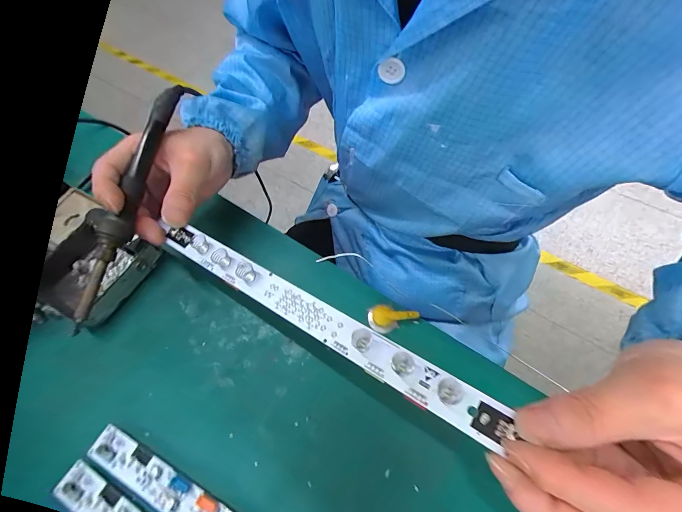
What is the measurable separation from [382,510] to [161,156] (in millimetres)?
303

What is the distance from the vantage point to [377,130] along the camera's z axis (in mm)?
275

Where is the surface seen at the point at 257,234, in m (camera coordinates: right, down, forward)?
(-0.086, -0.022, 0.335)

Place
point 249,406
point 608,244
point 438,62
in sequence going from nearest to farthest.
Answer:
point 438,62
point 249,406
point 608,244

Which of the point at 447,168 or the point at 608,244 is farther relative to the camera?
the point at 608,244

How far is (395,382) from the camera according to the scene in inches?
6.76

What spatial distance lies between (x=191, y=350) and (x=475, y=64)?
0.297m

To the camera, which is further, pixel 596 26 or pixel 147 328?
pixel 147 328

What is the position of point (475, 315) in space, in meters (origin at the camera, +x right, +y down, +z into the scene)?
(0.174, 0.076, 0.421)

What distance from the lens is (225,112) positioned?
0.970 ft

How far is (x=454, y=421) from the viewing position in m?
0.158

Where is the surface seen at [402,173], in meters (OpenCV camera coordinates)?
(0.055, -0.075, 0.293)

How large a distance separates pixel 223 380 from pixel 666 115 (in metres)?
0.331

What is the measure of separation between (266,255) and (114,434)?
187 millimetres

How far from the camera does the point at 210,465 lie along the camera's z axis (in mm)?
231

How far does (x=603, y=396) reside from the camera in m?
0.136

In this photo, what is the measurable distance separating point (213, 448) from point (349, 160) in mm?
273

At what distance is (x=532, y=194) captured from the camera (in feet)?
0.811

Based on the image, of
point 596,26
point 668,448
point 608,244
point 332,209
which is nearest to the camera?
point 668,448

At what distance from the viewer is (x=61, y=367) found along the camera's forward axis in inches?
10.36

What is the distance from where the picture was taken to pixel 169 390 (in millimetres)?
262

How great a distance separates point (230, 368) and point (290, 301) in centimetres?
10.5

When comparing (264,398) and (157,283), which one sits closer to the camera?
(264,398)
